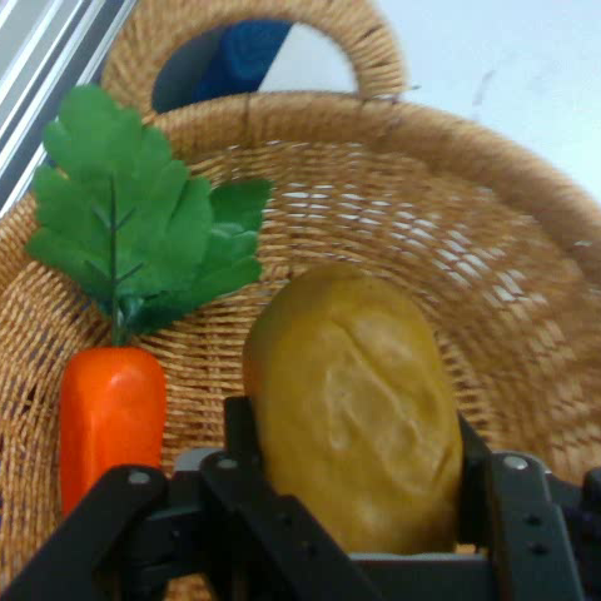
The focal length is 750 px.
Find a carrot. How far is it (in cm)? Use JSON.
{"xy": [113, 407], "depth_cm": 28.2}
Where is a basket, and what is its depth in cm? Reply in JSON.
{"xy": [400, 188], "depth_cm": 30.1}
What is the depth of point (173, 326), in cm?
33.2
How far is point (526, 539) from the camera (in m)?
0.107
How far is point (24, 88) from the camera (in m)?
0.492
